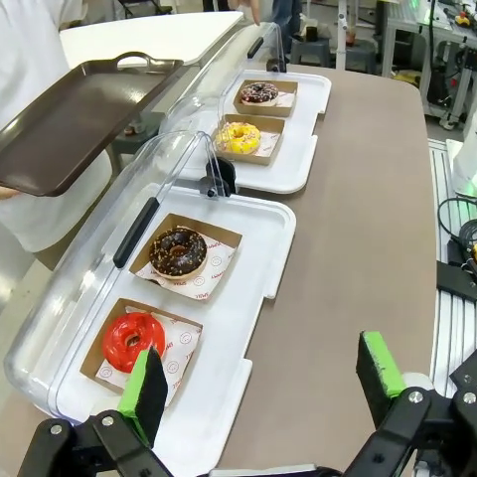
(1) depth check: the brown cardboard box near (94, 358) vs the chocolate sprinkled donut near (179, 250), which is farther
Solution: The chocolate sprinkled donut
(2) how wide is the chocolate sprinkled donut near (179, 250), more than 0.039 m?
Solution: Yes
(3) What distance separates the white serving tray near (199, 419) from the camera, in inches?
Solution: 17.0 in
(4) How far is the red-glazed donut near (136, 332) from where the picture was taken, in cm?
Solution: 48.9 cm
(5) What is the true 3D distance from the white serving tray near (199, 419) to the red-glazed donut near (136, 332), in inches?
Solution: 5.9 in
